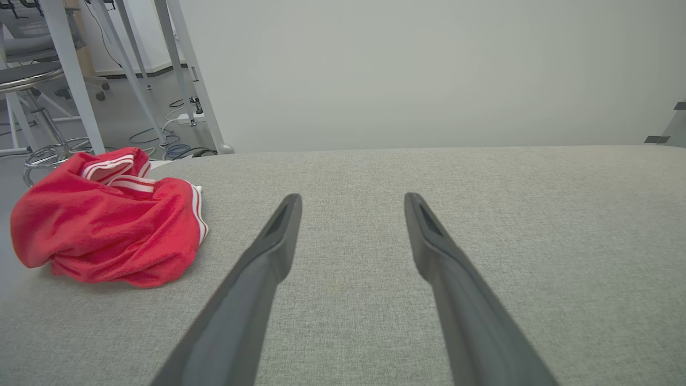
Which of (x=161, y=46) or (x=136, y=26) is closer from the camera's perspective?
(x=136, y=26)

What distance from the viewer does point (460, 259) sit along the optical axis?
0.073 metres

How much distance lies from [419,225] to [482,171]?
340 mm

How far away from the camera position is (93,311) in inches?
8.85

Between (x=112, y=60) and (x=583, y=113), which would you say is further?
(x=112, y=60)

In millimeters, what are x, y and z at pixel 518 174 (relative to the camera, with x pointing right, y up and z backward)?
(250, 13, -365)

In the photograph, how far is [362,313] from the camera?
21.3 cm

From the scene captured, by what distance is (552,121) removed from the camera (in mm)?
622

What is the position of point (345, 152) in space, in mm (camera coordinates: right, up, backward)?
(7, 55, -458)

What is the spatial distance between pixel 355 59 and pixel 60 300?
600 mm

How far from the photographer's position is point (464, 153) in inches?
17.18

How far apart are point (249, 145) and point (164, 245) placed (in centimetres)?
53.6

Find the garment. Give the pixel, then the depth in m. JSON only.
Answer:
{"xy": [107, 225], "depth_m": 0.221}

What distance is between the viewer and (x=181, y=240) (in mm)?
246

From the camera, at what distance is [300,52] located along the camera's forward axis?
0.579 metres

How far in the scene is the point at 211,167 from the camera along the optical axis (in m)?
0.426

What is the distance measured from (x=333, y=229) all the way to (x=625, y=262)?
0.288m

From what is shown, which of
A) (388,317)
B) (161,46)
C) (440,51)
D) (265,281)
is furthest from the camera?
(161,46)
